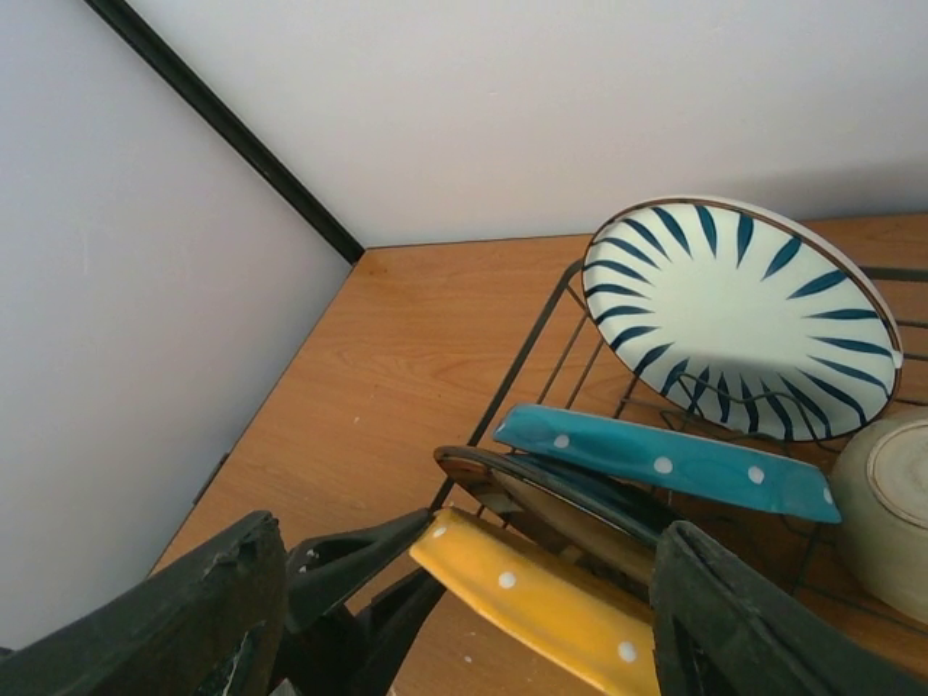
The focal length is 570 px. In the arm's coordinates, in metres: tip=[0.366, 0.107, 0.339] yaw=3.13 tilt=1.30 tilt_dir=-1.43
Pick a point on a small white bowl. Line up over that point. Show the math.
Small white bowl: at (880, 470)
Spot straight below the gripper: below the image
Gap right in the image ~ 0.097 m
Gap up in the image ~ 0.112 m
Image right, in the arm's axes = (cos(yaw), sin(yaw)) = (cos(3.13), sin(3.13)) = (-1.000, 0.012)
Image up, in the arm's axes = (-sin(yaw), cos(yaw)) = (-0.012, -1.000)
Move = gap right * image right + gap up * image up = 0.097 * (-1.000, 0.012) + 0.112 * (-0.012, -1.000) = (-0.098, -0.111) m
Goal = tip + move = (0.366, 0.107) + (-0.098, -0.111) = (0.268, -0.004) m
Length of the move = sqrt((-0.098)**2 + (-0.111)**2) = 0.148 m
Lined up before the move (within 0.02 m)? 0.148 >= 0.02, so no
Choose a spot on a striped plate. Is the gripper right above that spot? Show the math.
Striped plate: at (717, 290)
Spot straight below the gripper: below the image
Gap right in the image ~ 0.061 m
Gap up in the image ~ 0.229 m
Image right, in the arm's axes = (cos(yaw), sin(yaw)) = (cos(3.13), sin(3.13)) = (-1.000, 0.012)
Image up, in the arm's axes = (-sin(yaw), cos(yaw)) = (-0.012, -1.000)
Move = gap right * image right + gap up * image up = 0.061 * (-1.000, 0.012) + 0.229 * (-0.012, -1.000) = (-0.064, -0.228) m
Goal = tip + move = (0.366, 0.107) + (-0.064, -0.228) = (0.302, -0.121) m
Length of the move = sqrt((-0.064)**2 + (-0.228)**2) = 0.237 m
Lined up (within 0.02 m)? 0.237 >= 0.02, so no
